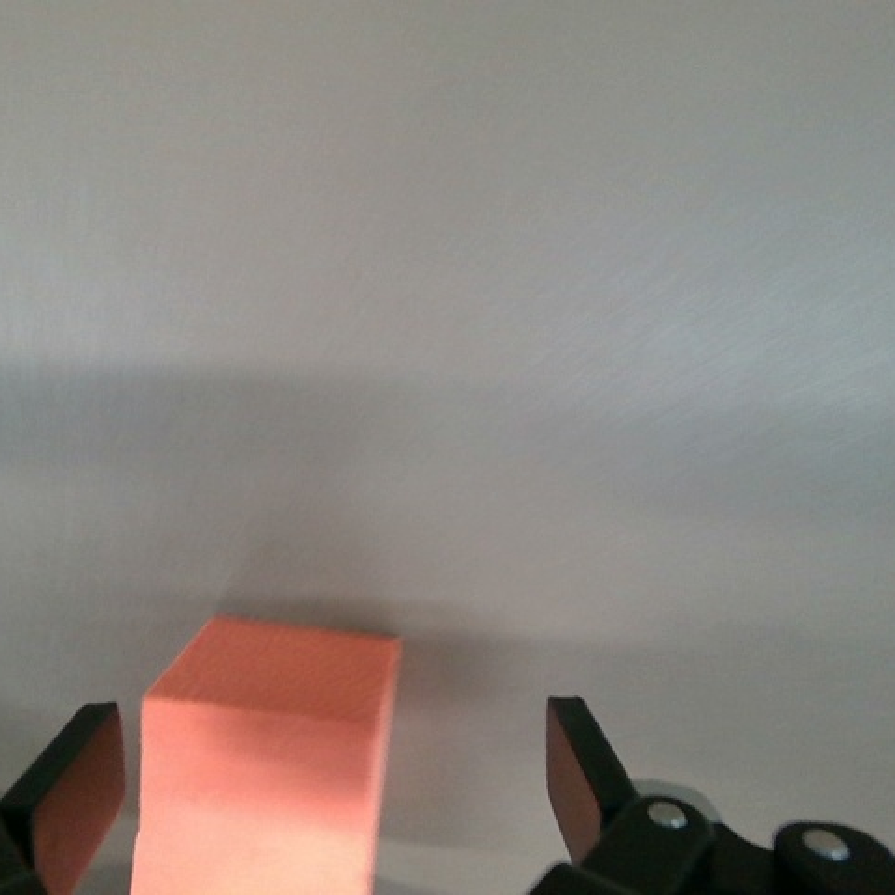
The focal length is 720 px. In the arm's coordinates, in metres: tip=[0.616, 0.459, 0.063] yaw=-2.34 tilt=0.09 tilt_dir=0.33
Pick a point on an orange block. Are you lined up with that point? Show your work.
Orange block: pixel (271, 756)
Going straight down, the gripper lands at: (342, 691)
Error right in the image ≈ -0.015 m
Error up in the image ≈ -0.010 m
Image right, in the arm's axes = (cos(yaw), sin(yaw)) = (cos(-2.34), sin(-2.34)) = (-0.696, -0.718)
Image up, in the arm's axes = (-sin(yaw), cos(yaw)) = (0.718, -0.696)
Move = error right * image right + error up * image up = -0.015 * (-0.696, -0.718) + (-0.010) * (0.718, -0.696) = (0.003, 0.018) m
Goal = tip + move = (0.616, 0.459) + (0.003, 0.018) = (0.619, 0.477) m
Length of the move = sqrt(0.003^2 + 0.018^2) = 0.018 m
Lined up (within 0.02 m)? 0.018 < 0.02, so yes
